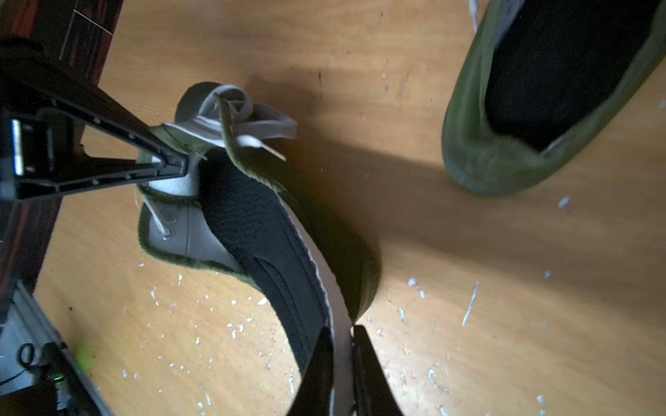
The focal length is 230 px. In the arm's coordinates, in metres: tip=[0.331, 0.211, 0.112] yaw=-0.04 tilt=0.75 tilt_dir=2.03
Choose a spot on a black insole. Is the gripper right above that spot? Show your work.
Black insole: pixel (570, 45)
Going straight down, the gripper lands at: (388, 296)
Gap right in the image ≈ 0.120 m
Gap up in the image ≈ 0.149 m
Image right, in the arm's axes = (cos(yaw), sin(yaw)) = (cos(-0.04), sin(-0.04)) = (0.999, -0.040)
Image up, in the arm's axes = (-sin(yaw), cos(yaw)) = (0.040, 0.999)
Move = gap right × image right + gap up × image up = 0.120 × (0.999, -0.040) + 0.149 × (0.040, 0.999) = (0.126, 0.144) m
Target = tip + move = (0.331, 0.211) + (0.126, 0.144) = (0.457, 0.355) m
Distance to move = √(0.126² + 0.144²) = 0.191 m
Lined up (within 0.02 m)? 0.191 ≥ 0.02, so no
